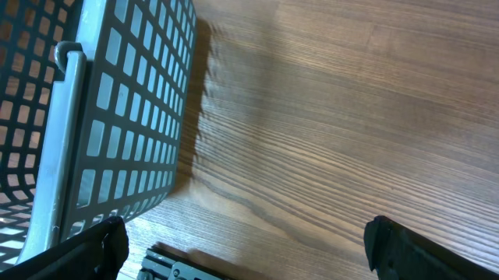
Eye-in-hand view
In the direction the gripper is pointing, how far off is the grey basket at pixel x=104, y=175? 9.8 centimetres
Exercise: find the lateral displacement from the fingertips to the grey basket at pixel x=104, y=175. 11.6 centimetres left
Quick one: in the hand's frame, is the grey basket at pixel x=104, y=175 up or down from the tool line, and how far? 4.2 centimetres down
